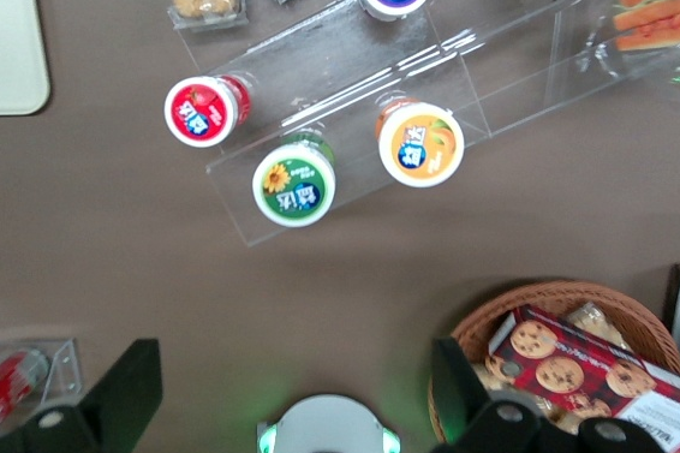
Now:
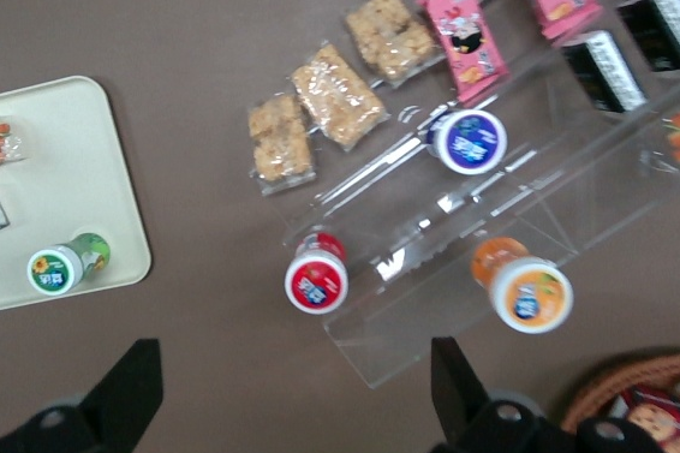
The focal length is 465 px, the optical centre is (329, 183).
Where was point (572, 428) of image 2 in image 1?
[459, 339]
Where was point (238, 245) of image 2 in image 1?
[147, 92]
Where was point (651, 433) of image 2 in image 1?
[532, 349]
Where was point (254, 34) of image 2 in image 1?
out of view
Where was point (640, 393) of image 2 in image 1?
[532, 312]
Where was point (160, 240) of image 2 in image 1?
[62, 72]
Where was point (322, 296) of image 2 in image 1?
[204, 126]
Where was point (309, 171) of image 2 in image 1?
[229, 11]
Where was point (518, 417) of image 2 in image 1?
on the gripper
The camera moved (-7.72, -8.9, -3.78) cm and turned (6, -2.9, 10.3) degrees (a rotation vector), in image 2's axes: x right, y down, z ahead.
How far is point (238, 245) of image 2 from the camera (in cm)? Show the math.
In image 1: (147, 92)
Lens distortion: small
Corrected for the turn = (147, 92) rotated by (-6, 2.9, -10.3) degrees = (167, 173)
Parallax in y = 173 - 245 = -72 px
Pixels from centre = 173 - 183 = -10 px
Depth = (focal length * move down - pixels from centre * move ahead) / parallax = (465 * (-8.9) - (-10) * (-3.78)) / (-72) = (-4138.5 - 37.8) / (-72) = -4176.3 / (-72) = 58.0 cm
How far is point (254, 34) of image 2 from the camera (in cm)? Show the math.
In image 1: out of view, so can't triangulate
Depth ~ 54.5 cm
